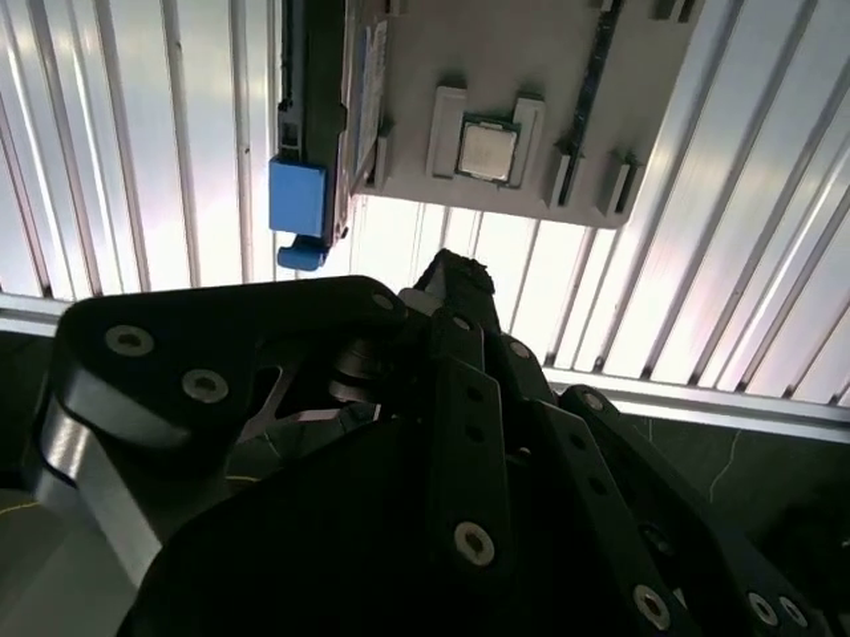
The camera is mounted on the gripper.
camera depth of the square silver processor chip: 32.0 cm
true width of the square silver processor chip: 3.3 cm
